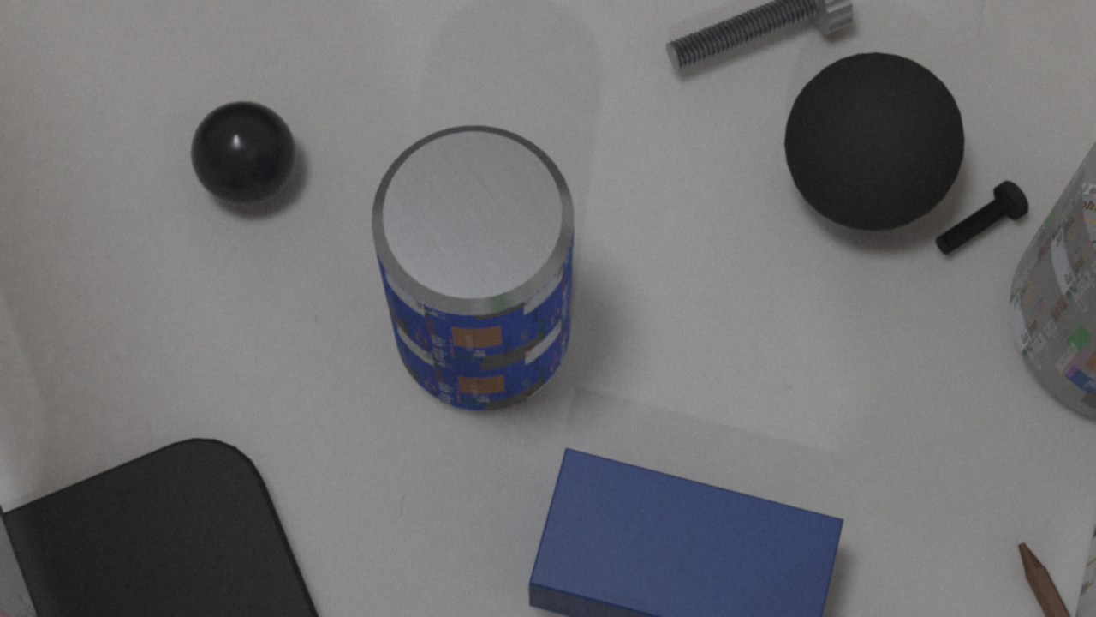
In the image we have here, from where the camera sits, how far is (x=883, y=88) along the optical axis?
733 millimetres

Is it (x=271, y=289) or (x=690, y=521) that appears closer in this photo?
(x=690, y=521)

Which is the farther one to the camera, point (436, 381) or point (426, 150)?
point (436, 381)

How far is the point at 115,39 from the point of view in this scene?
81.1 cm

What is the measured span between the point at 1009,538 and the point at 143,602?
316 mm

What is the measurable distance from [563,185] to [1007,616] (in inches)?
9.22

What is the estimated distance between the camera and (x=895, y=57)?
74.8cm

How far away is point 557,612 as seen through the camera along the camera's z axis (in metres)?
0.735

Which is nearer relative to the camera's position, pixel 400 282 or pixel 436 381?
pixel 400 282

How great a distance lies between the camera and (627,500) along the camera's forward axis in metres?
0.708

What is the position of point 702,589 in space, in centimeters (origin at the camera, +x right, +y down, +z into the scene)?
(5.3, 9.6, 69.8)

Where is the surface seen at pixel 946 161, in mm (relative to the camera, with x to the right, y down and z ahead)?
(145, -53, 739)

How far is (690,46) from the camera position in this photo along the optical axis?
2.591ft

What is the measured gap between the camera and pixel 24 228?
2.577ft

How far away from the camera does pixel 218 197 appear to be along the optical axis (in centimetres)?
76.9

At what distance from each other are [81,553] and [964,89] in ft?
1.258

